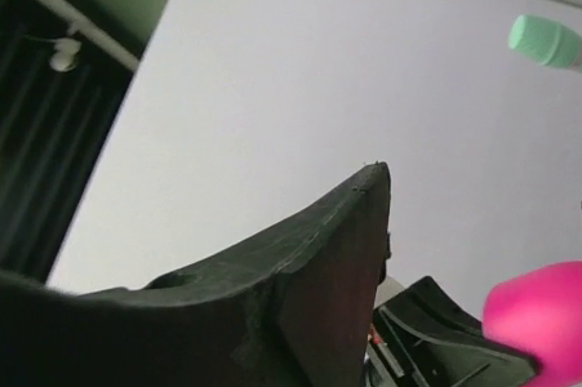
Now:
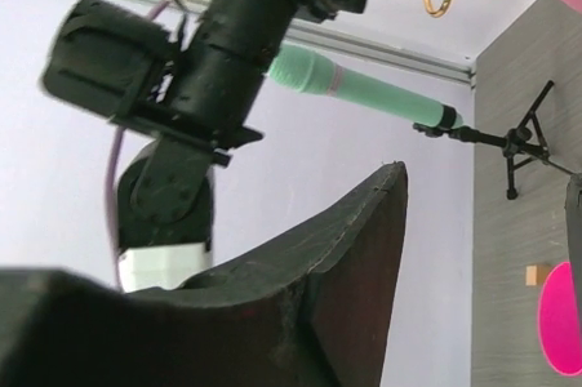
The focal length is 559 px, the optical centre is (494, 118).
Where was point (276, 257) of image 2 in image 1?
on the gripper
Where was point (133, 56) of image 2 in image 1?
moved
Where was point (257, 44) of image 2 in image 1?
moved
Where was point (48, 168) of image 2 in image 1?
[327, 107]
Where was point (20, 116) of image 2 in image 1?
[309, 61]
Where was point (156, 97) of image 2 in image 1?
moved
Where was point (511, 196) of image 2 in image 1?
out of view
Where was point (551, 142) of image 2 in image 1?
out of view
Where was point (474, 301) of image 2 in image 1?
out of view
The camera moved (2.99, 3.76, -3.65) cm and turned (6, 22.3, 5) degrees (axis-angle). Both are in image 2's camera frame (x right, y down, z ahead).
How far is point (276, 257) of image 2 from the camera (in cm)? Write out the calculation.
Match in image 1: it moves with the camera, so can't triangulate
Depth ≈ 8.6 cm
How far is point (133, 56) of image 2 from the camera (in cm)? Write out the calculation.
Match in image 1: it moved, so can't triangulate
Depth ≈ 35.4 cm
